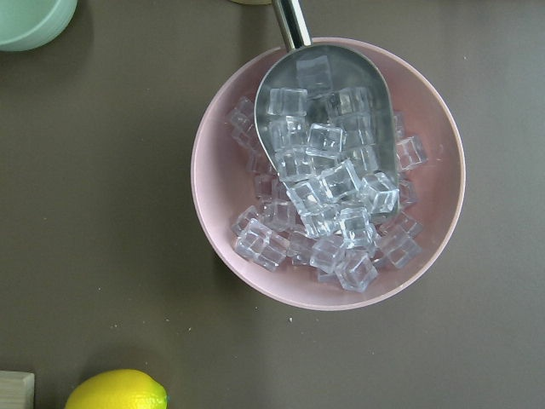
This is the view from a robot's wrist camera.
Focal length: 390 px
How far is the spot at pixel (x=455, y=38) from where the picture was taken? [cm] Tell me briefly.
Roughly 38.8 cm.
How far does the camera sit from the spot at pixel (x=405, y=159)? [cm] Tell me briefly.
33.6 cm from the camera.
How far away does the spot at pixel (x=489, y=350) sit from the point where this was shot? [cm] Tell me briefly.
37.8 cm from the camera.
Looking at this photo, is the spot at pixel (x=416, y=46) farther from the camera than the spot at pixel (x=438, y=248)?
Yes.
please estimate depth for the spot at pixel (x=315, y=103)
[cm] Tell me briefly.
Approximately 30.5 cm.
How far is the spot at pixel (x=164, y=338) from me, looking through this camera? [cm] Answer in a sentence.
It's 38.8 cm away.
